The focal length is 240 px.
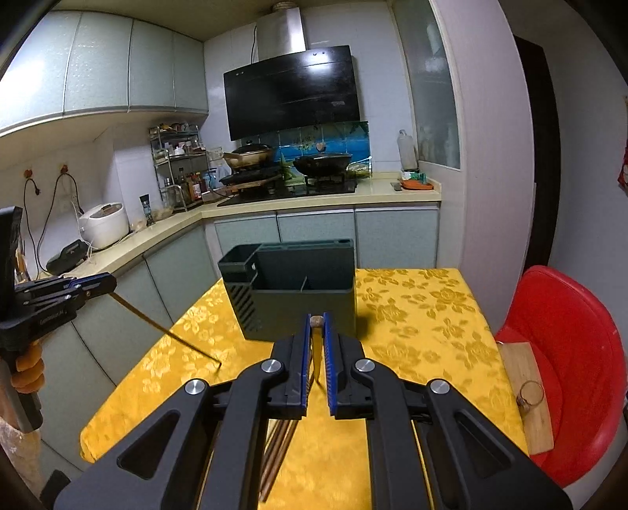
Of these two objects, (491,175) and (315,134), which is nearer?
(491,175)

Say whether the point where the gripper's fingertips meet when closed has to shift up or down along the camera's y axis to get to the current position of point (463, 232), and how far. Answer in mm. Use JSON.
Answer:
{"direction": "up", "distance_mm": 134}

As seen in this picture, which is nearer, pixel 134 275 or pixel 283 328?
pixel 283 328

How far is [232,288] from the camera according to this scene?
0.377m

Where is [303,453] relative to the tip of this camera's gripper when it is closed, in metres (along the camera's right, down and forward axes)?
(-0.012, 0.196, 0.093)

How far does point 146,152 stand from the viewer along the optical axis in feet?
3.680

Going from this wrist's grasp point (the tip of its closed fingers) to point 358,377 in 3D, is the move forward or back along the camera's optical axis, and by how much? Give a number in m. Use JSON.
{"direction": "back", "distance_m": 0.059}

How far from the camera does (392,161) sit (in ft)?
4.586

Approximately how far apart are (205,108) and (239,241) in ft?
3.641

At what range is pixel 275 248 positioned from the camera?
0.385 m

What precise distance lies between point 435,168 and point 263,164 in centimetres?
91.6

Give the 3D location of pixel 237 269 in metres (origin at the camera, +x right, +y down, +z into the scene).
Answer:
(-0.116, 0.014, 0.357)

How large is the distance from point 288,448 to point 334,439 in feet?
0.192

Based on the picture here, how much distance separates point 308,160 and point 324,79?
59.1cm

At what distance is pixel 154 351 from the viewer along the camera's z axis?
1.317 ft

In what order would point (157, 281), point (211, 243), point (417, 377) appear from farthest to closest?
point (211, 243) → point (157, 281) → point (417, 377)

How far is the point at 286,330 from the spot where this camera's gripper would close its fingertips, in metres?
0.284

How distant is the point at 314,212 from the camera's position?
1075 millimetres

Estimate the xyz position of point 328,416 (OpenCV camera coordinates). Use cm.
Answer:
(2.0, 20.6, 27.1)

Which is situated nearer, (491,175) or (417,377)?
(417,377)

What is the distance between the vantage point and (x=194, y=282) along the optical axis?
115.3 centimetres

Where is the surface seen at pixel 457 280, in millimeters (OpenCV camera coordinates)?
(348, 48, 507)

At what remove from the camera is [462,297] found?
1.462ft

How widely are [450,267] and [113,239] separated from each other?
1550 millimetres

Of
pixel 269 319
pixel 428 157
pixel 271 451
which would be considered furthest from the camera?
pixel 428 157

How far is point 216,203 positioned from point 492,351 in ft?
4.902

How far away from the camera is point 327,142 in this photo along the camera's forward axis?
4.677 ft
